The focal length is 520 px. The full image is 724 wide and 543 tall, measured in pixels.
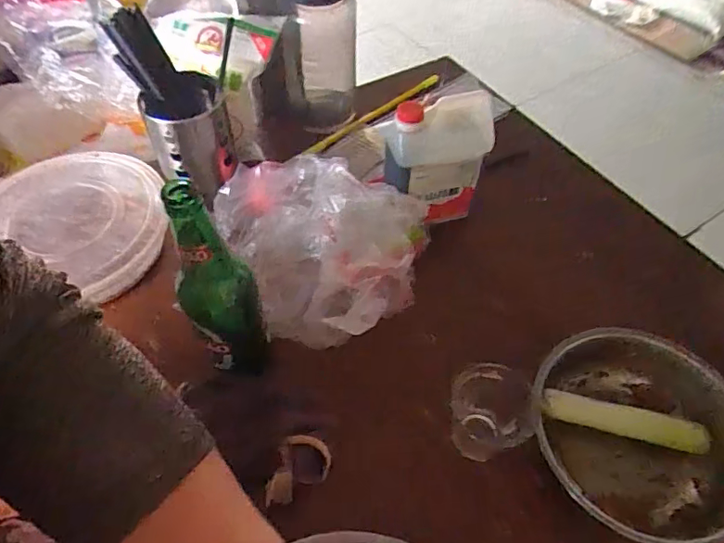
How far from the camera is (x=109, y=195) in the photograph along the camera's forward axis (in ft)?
2.121

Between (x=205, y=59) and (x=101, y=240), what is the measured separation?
272mm

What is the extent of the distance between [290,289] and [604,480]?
1.279ft

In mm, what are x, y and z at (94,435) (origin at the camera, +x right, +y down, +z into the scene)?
(-148, 91, 284)

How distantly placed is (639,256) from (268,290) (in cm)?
60.5

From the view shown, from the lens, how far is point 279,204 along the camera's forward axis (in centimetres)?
61.9

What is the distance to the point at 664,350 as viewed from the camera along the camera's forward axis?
20.31 inches

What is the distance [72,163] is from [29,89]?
0.892 metres

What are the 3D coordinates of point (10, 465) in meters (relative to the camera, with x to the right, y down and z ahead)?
(-0.183, 0.101, 0.269)

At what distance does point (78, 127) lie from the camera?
135.7 cm

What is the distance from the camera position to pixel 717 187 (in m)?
1.665

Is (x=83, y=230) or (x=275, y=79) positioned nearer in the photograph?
(x=83, y=230)

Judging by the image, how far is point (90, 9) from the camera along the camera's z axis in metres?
1.327

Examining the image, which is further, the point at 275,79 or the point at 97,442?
the point at 275,79

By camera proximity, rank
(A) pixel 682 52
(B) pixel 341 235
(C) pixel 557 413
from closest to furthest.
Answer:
(C) pixel 557 413
(B) pixel 341 235
(A) pixel 682 52

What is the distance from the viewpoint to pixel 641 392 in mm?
536

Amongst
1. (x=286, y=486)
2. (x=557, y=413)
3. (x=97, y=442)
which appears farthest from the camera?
(x=557, y=413)

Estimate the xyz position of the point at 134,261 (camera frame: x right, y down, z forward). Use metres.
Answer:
(-0.261, -0.011, 0.593)

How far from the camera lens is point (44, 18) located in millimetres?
1377

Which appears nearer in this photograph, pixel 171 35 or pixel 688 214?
pixel 171 35

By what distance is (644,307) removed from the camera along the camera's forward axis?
2.926ft

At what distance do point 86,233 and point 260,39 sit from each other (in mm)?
309

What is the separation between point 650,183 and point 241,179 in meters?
1.580
